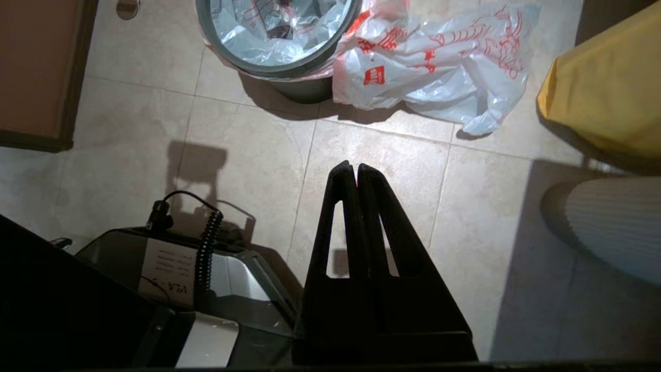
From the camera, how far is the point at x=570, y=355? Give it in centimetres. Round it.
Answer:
Close to 70cm.
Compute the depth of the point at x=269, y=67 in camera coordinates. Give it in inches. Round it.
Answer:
Around 20in.
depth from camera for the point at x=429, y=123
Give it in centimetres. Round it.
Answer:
It's roughly 74cm from the lens.
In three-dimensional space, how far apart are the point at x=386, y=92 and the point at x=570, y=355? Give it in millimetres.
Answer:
Best guess: 679mm.
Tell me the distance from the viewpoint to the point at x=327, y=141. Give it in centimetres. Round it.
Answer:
Roughly 77cm from the viewpoint.
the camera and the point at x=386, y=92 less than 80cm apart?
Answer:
Yes
